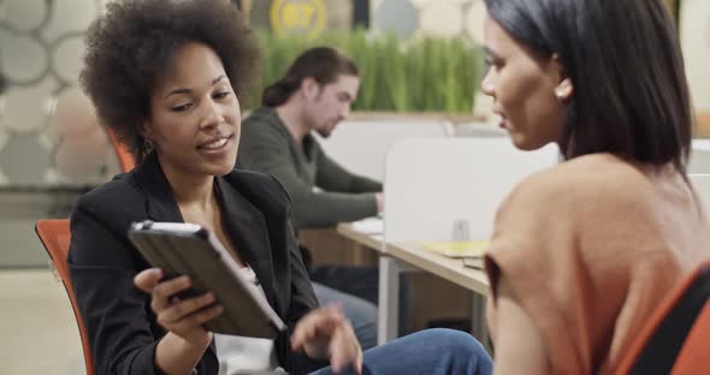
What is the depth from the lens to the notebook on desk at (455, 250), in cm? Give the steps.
Edges: (423, 246), (487, 244)
True size parallel to the image plane ≈ 16.8 cm
Apparent size = √((487 − 423)² + (246 − 244)²) = 64 px
Focal length ≈ 980 px
Depth = focal length × true size ÷ apparent size = 980 × 16.8 ÷ 64 = 257.2 cm
